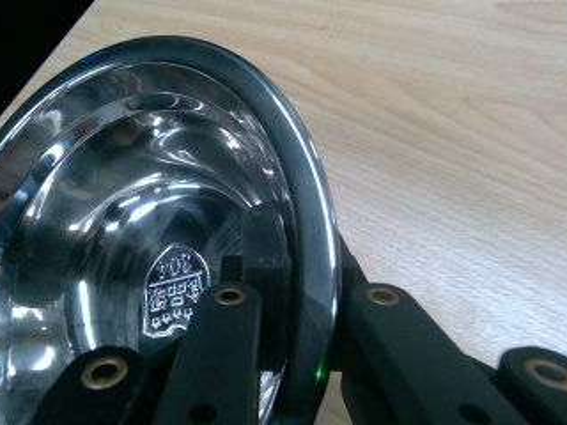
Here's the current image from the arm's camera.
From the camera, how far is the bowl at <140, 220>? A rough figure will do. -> approximately 15 centimeters
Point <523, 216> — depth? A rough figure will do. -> approximately 15 centimeters
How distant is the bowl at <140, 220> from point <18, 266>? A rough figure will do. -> approximately 5 centimeters
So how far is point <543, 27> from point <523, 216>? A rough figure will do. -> approximately 9 centimeters
